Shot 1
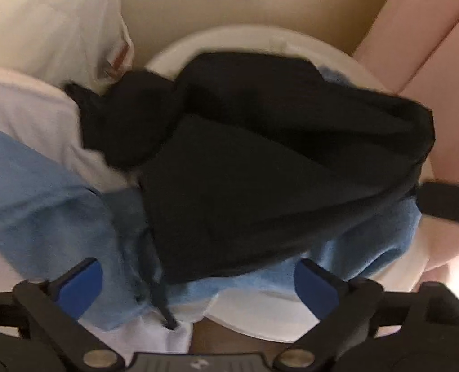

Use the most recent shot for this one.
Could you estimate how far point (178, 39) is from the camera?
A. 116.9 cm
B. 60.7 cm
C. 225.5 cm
B.
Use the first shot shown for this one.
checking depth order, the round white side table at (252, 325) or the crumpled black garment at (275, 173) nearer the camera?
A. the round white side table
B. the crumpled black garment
B.
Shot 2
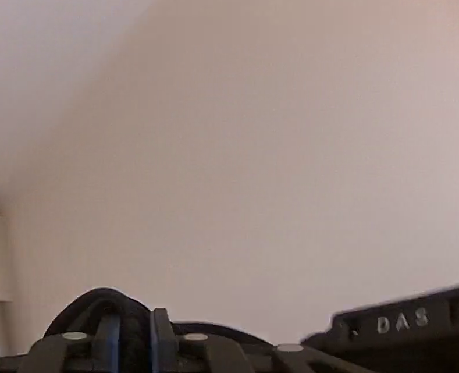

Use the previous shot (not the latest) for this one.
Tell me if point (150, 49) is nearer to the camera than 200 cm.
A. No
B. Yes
B.
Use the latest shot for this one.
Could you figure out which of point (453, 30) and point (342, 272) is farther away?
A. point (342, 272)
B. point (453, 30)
A.
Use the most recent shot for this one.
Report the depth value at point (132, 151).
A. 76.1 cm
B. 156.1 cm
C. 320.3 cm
B.
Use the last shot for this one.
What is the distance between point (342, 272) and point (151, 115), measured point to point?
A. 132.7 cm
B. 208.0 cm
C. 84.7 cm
C.
